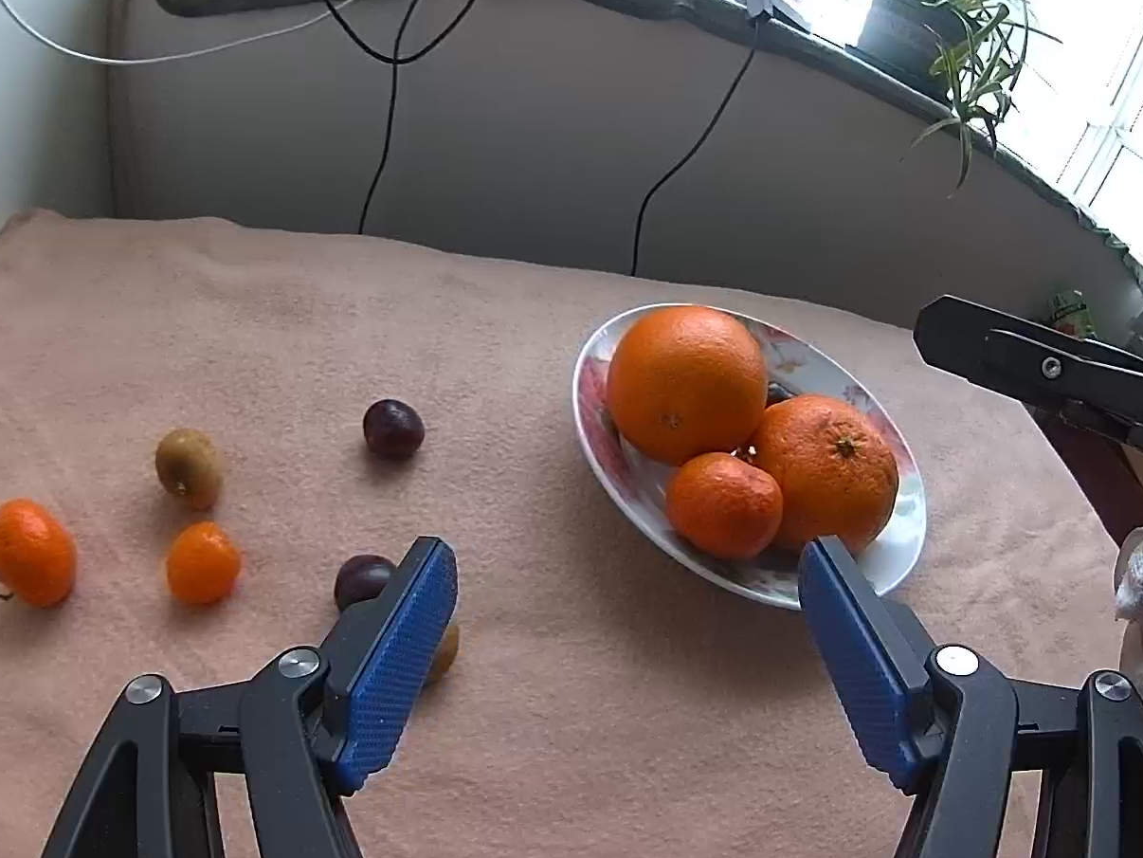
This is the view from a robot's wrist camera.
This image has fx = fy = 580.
true width of the small mandarin seen at (722, 503) - 1.6 inches
the small mandarin seen at (722, 503) to the kiwi seen at (190, 468) straight line - 7.2 inches
viewer distance to the floral white plate seen at (900, 549) - 9.2 inches
the kiwi seen at (190, 468) depth estimate - 6.2 inches
